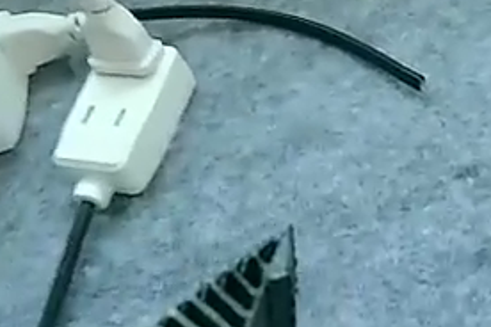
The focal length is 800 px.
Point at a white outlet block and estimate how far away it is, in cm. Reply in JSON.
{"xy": [121, 125], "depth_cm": 24.7}
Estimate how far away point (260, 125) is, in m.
0.256
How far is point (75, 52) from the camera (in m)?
0.296
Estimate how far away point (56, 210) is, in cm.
26.0
